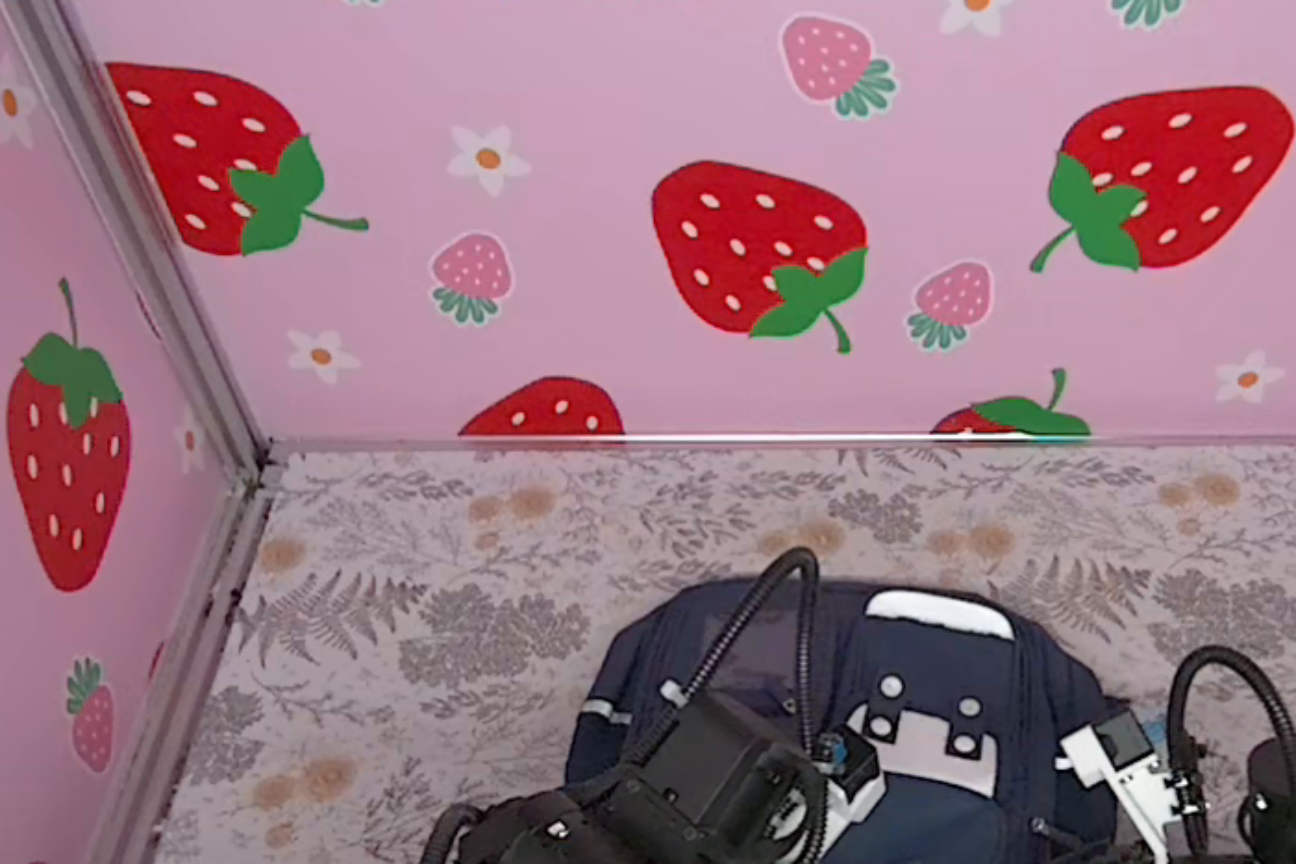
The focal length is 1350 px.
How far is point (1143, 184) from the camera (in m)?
1.080
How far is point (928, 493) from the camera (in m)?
1.218
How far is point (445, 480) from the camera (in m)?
1.227
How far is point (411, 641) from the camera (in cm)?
110.9
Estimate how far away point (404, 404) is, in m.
1.246
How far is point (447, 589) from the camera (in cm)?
114.4
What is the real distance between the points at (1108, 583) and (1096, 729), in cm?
38.0
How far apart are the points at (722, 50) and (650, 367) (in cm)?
30.7
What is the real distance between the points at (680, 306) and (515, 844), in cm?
69.5
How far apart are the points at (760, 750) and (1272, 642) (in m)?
0.628
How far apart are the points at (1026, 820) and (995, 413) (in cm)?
46.6
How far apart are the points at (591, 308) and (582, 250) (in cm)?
5.9
